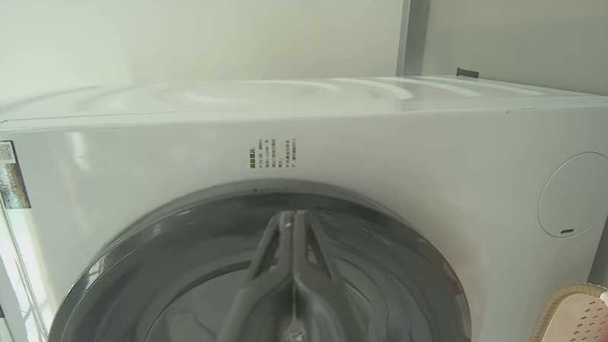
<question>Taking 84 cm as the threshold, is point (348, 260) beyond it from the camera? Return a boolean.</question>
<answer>false</answer>
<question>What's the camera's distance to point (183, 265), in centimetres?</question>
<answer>39 cm</answer>
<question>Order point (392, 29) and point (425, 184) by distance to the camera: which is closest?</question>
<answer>point (425, 184)</answer>
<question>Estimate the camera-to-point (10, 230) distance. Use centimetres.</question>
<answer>38 cm</answer>
